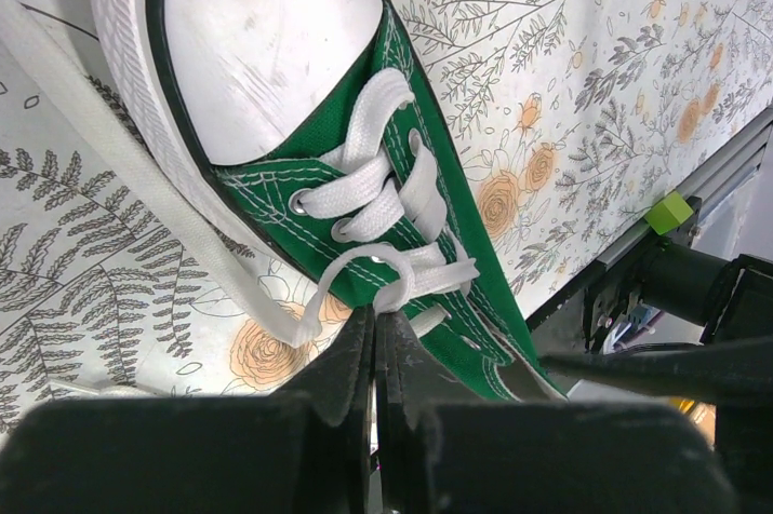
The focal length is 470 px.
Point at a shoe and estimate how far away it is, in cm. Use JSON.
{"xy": [276, 90], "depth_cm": 11.8}
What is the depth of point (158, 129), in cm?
11.6
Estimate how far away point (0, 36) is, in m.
0.113
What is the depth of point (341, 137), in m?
0.135
